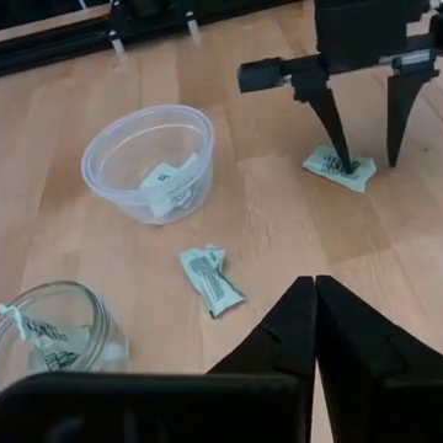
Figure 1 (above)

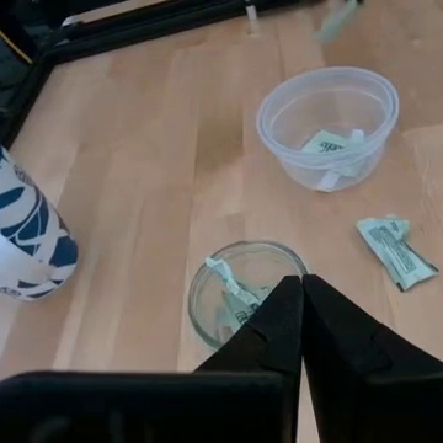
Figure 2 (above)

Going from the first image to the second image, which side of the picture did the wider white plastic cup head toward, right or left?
right
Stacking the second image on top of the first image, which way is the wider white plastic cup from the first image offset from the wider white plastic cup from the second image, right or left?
left
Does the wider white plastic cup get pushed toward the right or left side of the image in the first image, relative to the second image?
left
